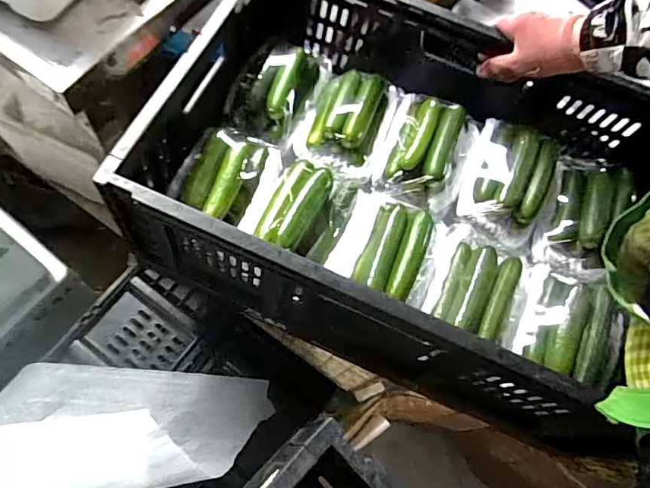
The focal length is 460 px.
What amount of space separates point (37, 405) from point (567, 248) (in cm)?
77.1

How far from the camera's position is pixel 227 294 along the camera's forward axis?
0.588 m

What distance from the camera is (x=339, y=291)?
416 mm

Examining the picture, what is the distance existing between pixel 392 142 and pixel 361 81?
0.093 meters

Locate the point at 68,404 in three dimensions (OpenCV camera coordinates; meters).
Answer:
(-0.386, 0.242, 0.651)

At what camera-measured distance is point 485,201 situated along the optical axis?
600mm

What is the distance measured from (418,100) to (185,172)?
0.340 meters

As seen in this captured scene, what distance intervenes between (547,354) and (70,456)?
2.085ft

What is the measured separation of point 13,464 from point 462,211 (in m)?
0.707

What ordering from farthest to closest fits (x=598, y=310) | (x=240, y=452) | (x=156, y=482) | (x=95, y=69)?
(x=240, y=452) → (x=156, y=482) → (x=598, y=310) → (x=95, y=69)

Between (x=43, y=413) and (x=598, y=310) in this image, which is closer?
(x=598, y=310)

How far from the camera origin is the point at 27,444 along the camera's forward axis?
0.614 m

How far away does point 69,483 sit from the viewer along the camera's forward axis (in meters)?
0.597

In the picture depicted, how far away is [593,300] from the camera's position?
0.534 m

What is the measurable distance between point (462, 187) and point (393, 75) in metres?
0.195

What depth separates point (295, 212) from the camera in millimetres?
529

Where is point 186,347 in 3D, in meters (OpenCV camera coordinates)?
(-0.227, 0.170, 0.725)

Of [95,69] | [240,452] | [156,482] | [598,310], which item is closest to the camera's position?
[95,69]

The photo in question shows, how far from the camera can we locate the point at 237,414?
0.696 meters

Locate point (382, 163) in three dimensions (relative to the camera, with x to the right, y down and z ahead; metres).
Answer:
(0.073, -0.105, 0.616)

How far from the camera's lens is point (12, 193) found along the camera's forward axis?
1126 millimetres

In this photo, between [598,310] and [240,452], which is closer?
[598,310]
